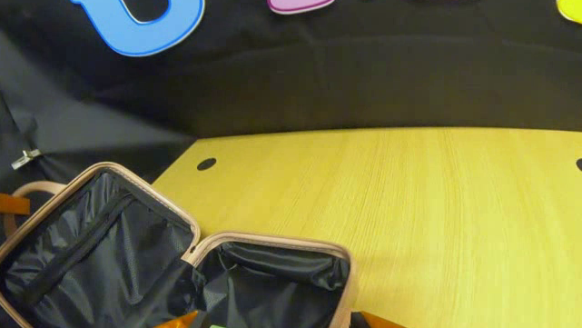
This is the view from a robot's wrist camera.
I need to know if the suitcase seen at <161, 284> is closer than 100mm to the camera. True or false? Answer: false
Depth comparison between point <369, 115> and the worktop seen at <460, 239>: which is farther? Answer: Looks like point <369, 115>.
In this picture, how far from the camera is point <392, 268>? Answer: Approximately 35.0cm.
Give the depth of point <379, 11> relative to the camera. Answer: Somewhere near 39.8cm.
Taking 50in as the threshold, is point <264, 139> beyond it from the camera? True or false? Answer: false
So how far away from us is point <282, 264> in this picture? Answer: About 35.6cm.
